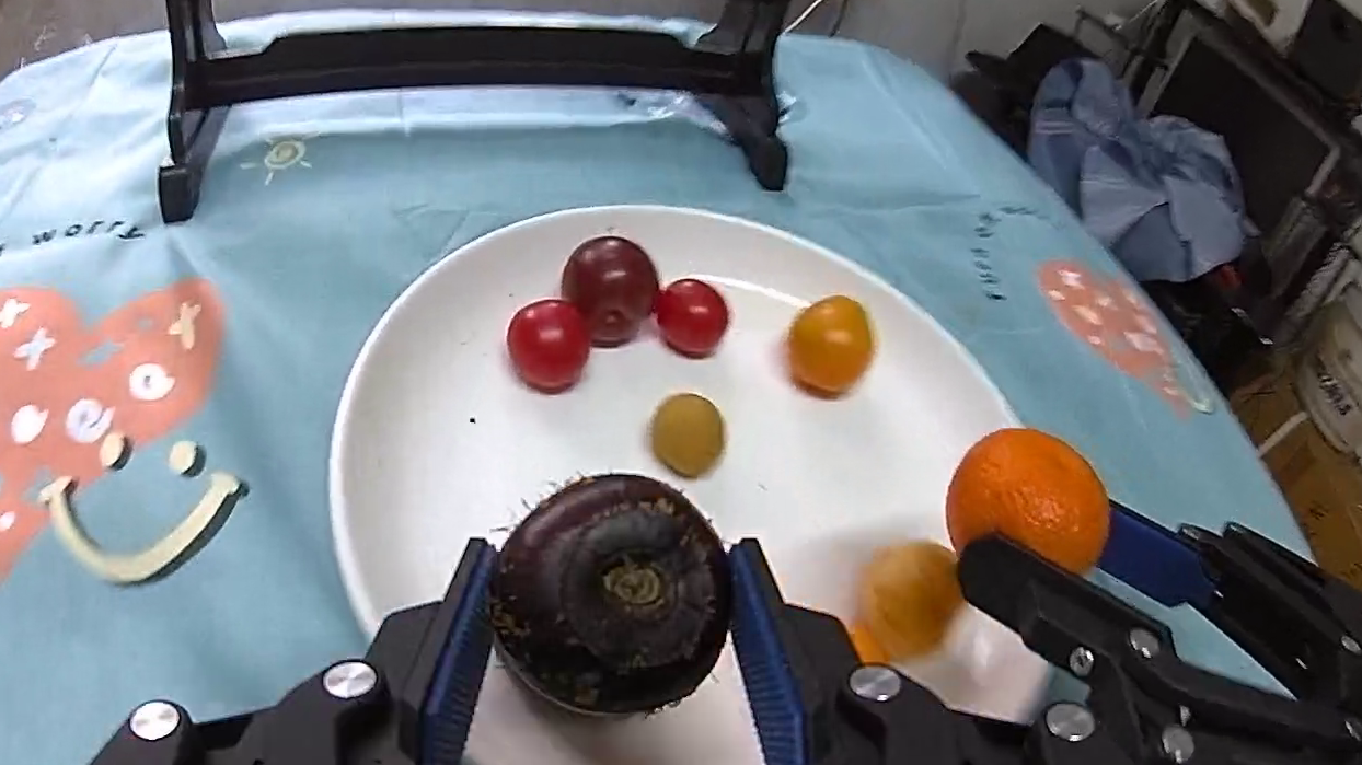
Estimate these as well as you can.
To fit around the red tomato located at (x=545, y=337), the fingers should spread 2.9 cm.
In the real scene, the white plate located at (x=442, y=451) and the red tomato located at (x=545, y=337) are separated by 5.3 cm, point to point.
